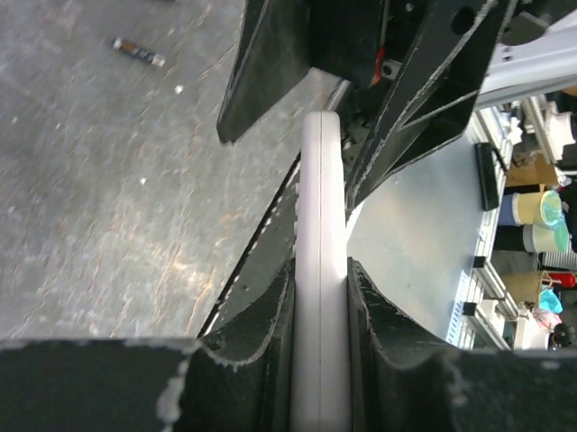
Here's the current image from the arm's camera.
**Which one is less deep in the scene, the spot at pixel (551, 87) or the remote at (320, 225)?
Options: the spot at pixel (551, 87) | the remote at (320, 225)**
the remote at (320, 225)

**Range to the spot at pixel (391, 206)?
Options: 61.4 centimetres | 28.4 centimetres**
61.4 centimetres

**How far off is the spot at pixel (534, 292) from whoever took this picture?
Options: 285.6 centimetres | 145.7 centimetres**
285.6 centimetres

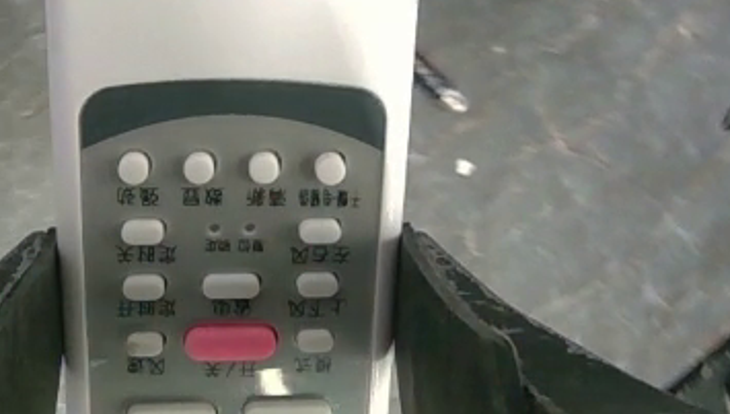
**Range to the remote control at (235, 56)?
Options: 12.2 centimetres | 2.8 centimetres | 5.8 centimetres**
12.2 centimetres

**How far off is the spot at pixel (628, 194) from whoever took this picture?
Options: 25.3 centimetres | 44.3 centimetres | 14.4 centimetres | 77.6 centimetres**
44.3 centimetres

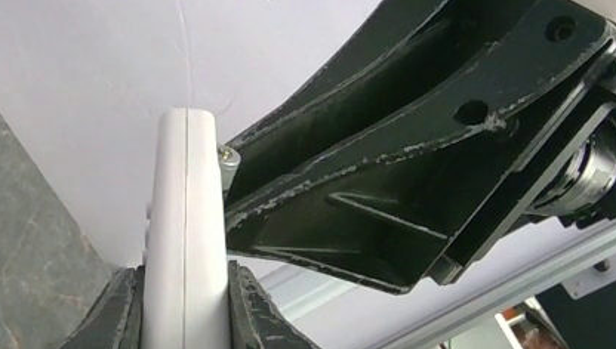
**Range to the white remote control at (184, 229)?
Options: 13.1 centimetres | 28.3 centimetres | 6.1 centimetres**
13.1 centimetres

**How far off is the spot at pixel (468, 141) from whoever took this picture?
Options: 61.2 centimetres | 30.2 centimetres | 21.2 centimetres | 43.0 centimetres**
21.2 centimetres

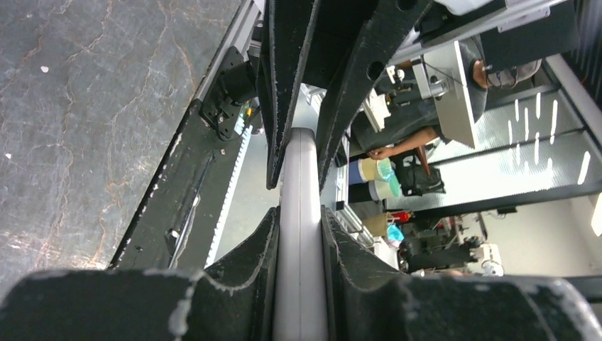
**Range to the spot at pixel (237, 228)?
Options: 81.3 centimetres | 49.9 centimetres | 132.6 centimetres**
49.9 centimetres

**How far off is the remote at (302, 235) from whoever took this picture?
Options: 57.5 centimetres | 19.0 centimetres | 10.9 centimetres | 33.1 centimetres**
10.9 centimetres

